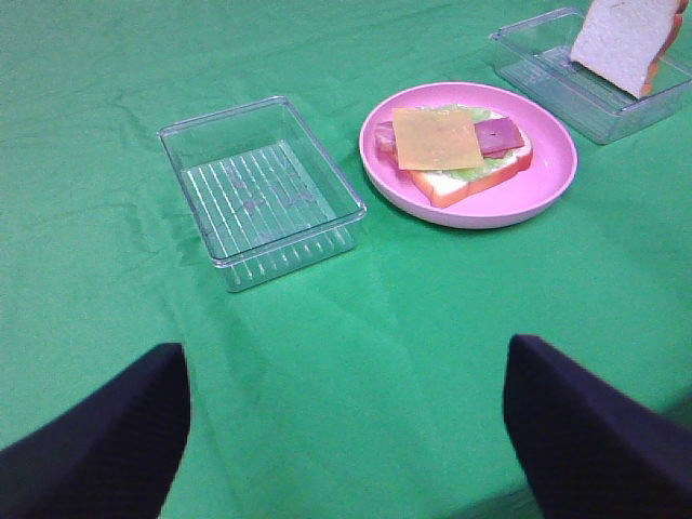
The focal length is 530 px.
Question: How far to the left or right of where the gripper is pointing is the cheese at (436, 140)? Give it in meters.
Answer: right by 0.097

Question: The cheese at (436, 140) — depth? Give it in meters. Just the number.
Answer: 0.527

Question: How far is the plate at (522, 197) displaced sideways from the gripper fingers? Give it in meters.
Answer: right by 0.177

